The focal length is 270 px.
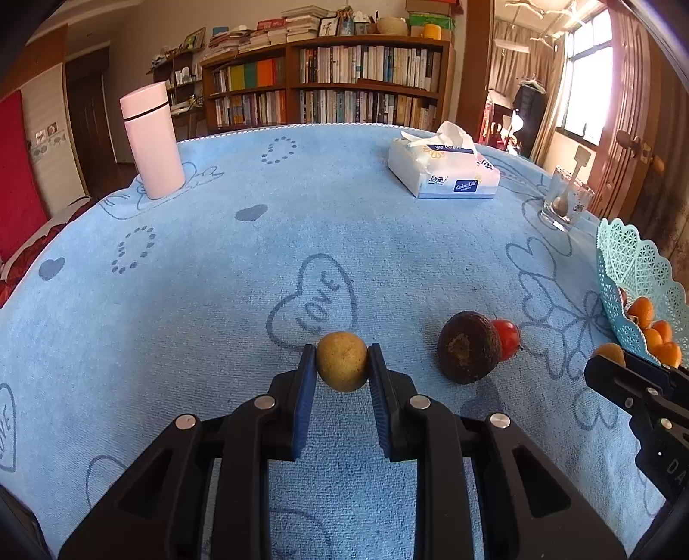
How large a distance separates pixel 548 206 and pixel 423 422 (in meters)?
0.376

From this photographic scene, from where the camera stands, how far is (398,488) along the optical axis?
98mm

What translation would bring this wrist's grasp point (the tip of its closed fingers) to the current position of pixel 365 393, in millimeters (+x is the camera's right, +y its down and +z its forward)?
(13, 24, 4)

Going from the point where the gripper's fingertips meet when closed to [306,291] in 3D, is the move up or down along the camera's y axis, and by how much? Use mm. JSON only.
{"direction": "up", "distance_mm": 29}

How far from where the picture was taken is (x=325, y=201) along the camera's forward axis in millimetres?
260

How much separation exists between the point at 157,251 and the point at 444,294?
0.806 ft

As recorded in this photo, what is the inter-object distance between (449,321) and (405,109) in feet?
4.016

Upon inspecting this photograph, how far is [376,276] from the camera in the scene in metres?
0.194

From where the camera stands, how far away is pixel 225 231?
8.68 inches

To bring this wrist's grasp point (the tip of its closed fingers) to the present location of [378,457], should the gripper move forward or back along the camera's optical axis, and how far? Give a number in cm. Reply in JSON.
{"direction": "back", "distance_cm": 2.1}

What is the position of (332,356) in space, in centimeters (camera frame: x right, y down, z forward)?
(-0.4, 3.1, 11.0)

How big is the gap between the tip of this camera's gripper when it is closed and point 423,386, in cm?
5.2

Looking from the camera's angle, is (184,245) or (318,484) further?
(184,245)

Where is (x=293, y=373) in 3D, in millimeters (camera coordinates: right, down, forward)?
(-19, 35, 99)

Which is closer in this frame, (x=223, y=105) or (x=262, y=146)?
(x=262, y=146)

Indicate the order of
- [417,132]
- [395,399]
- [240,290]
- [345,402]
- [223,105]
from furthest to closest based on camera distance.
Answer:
[223,105] → [417,132] → [240,290] → [345,402] → [395,399]

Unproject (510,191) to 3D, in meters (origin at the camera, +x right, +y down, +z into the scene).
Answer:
(0.261, -0.142, 0.331)

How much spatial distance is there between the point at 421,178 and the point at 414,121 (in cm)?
102.5

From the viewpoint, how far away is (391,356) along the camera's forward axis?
5.94 inches

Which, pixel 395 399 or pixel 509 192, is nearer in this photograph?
pixel 395 399

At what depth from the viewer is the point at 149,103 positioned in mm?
194

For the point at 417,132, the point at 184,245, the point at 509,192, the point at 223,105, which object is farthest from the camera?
the point at 223,105

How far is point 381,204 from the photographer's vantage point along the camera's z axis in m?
0.261

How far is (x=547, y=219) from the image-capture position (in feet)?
0.917

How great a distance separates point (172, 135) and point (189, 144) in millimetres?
110

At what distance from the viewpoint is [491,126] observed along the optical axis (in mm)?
2203

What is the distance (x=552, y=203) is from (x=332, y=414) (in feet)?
1.250
